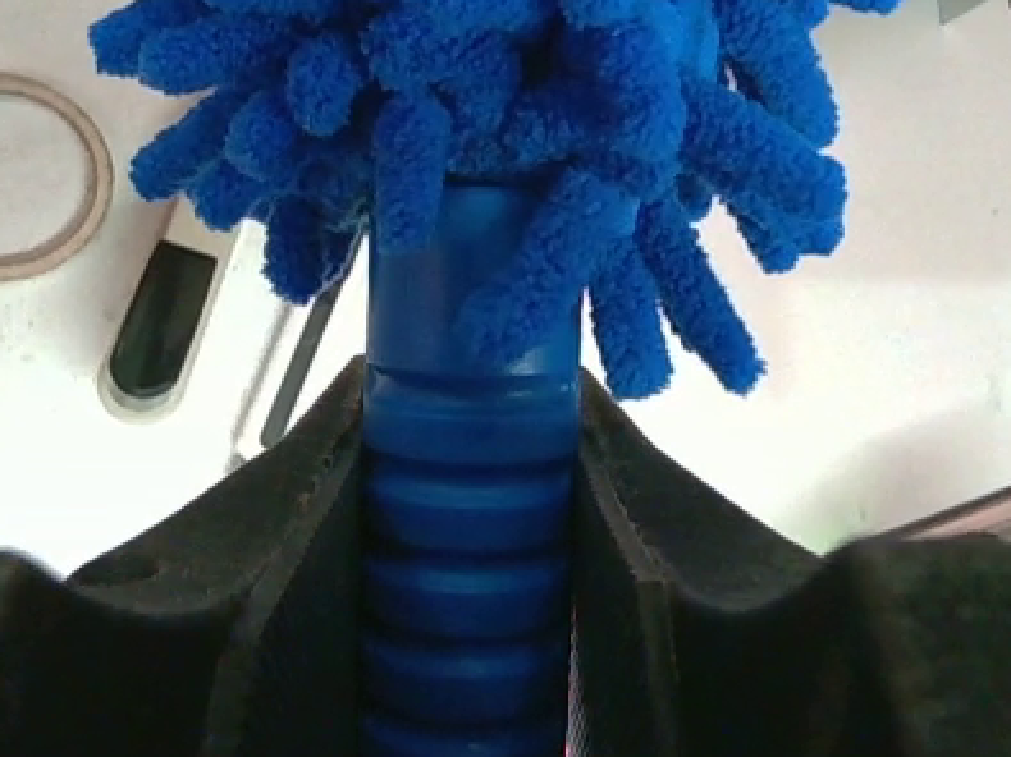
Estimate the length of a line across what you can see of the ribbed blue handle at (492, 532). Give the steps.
True size ≈ 2.1 cm
Endpoints: (371, 529), (568, 535)
Apparent size = √((568 − 371)² + (535 − 529)²) = 197 px
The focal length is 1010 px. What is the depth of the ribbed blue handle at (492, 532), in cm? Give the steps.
Distance = focal length × true size ÷ apparent size = 1010 × 2.1 ÷ 197 = 10.8 cm
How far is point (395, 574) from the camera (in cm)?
10.5
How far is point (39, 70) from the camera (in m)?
0.453
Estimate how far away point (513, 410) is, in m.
0.104
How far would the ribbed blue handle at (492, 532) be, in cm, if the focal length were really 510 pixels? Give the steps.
Distance = focal length × true size ÷ apparent size = 510 × 2.1 ÷ 197 = 5.4 cm
